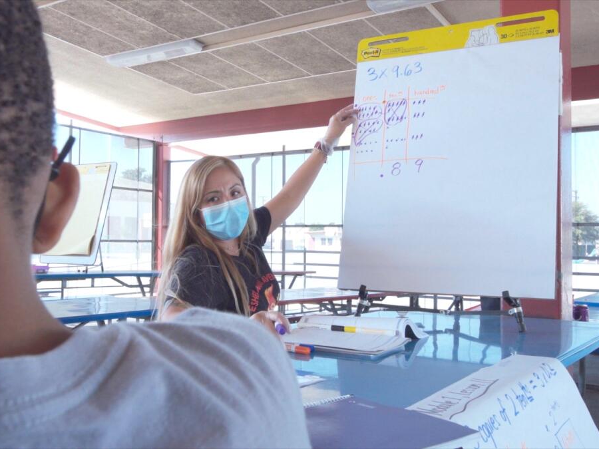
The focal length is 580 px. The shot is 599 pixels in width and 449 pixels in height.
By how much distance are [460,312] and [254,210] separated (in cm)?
84

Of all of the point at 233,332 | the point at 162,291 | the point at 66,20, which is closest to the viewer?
the point at 233,332

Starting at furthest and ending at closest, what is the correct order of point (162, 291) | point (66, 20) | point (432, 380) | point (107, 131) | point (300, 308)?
point (107, 131)
point (300, 308)
point (66, 20)
point (162, 291)
point (432, 380)

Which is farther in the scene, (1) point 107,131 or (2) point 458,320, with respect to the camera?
(1) point 107,131

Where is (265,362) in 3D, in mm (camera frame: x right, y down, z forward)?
(-25, 101, 424)

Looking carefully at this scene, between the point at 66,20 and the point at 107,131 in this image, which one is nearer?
the point at 66,20

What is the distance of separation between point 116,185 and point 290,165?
293cm

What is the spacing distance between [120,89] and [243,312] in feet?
20.2

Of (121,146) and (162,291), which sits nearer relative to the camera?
(162,291)

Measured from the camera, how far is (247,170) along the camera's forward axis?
1053 cm

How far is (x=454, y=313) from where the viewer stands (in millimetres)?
2171

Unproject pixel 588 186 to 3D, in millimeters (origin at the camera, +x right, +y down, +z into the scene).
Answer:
(4087, -538, 8502)

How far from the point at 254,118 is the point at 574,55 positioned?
404cm

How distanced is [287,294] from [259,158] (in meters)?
6.23

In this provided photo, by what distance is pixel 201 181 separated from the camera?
179 centimetres

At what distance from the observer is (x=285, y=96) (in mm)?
7487

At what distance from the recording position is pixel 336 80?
6.78 m

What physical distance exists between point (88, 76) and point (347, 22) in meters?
3.29

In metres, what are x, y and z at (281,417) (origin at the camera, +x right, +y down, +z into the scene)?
(-0.01, 0.14, 0.41)

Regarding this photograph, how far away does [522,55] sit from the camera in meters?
1.86

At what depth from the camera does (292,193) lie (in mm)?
2202

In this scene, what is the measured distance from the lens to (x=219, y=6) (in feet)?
15.4

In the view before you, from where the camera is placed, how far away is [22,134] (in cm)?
39
